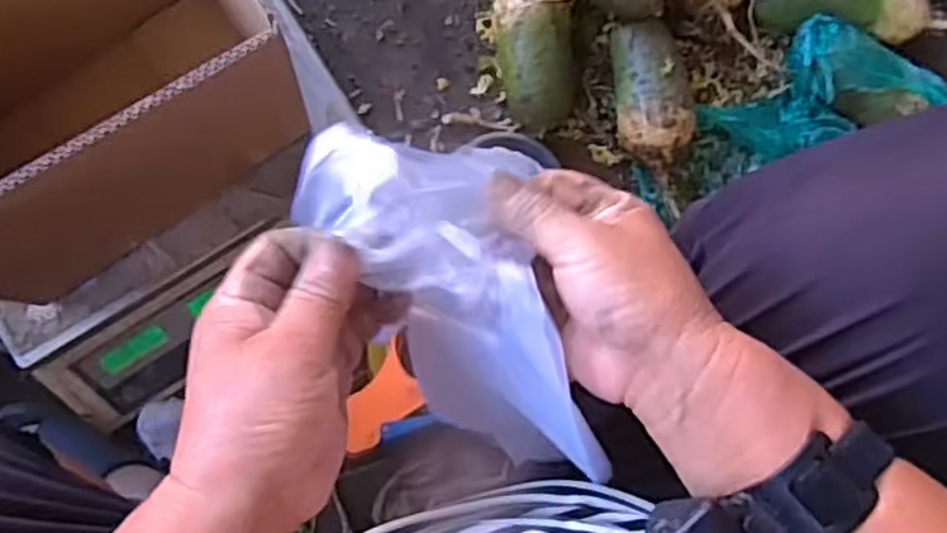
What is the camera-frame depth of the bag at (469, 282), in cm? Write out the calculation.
Opposite edges: (320, 133), (605, 481)
Actual size parallel to the image plane ~ 21.5 cm
Size in pixels = sqrt((605 - 320)**2 + (481 - 133)**2) = 450 px
Focal length ~ 840 px
Depth = focal length * actual size / size in pixels = 840 * 21.5 / 450 = 40.1 cm
